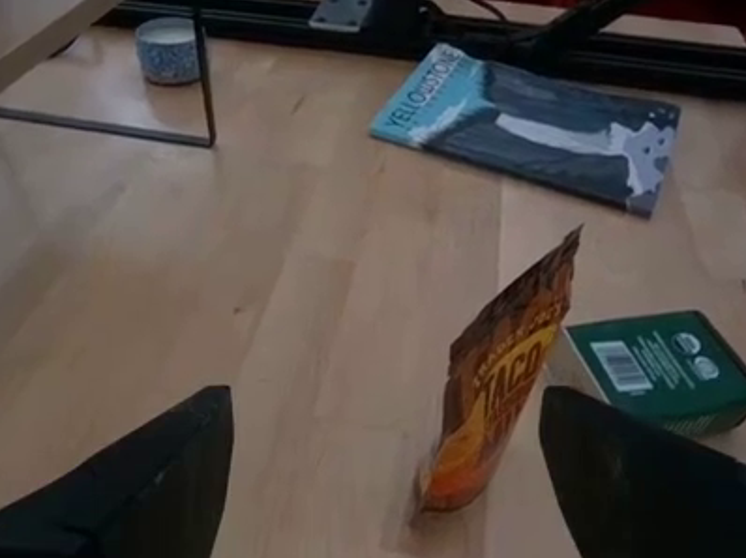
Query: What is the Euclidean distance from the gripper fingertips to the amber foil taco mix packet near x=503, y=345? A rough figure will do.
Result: 10 cm
